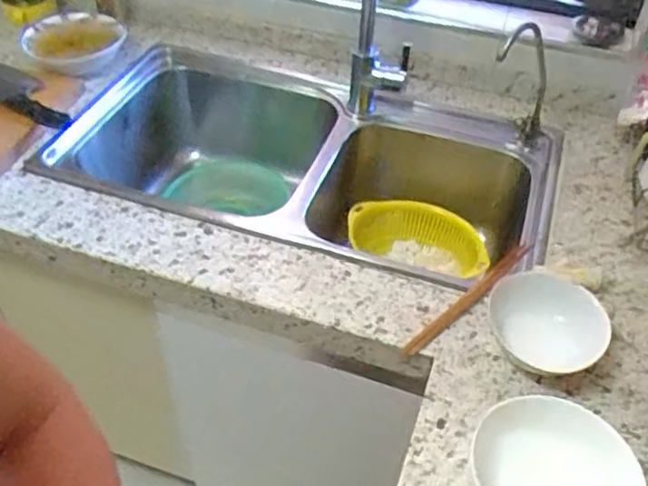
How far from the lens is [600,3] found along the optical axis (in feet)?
3.721

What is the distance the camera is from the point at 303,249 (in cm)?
85.9

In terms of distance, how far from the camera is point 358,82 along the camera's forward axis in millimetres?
1047

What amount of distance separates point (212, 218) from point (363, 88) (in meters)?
0.340

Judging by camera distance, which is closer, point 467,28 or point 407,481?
point 407,481

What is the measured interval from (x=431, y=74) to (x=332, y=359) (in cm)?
60.2

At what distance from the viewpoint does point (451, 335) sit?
2.535ft

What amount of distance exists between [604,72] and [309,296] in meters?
0.619

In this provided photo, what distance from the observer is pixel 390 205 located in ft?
3.671

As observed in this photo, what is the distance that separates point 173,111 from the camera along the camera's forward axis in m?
1.213

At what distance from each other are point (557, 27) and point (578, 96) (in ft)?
0.452

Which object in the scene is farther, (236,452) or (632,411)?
(236,452)

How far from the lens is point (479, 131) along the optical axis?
41.63 inches

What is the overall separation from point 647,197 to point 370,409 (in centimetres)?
60.1

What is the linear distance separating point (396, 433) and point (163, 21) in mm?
875

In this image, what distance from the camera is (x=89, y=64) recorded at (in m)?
1.133

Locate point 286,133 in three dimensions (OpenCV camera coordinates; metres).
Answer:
(-0.068, -0.197, 1.185)

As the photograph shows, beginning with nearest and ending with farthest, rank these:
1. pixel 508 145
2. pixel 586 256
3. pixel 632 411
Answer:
pixel 632 411
pixel 586 256
pixel 508 145

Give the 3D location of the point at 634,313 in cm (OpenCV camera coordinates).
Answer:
(37.8, 8.6, 79.9)

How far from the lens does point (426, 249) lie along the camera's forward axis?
3.623ft

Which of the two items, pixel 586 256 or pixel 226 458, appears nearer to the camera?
pixel 586 256

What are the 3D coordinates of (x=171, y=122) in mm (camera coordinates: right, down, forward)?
(-284, -223, 1219)

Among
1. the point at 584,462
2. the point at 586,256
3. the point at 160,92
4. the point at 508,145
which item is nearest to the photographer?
the point at 584,462
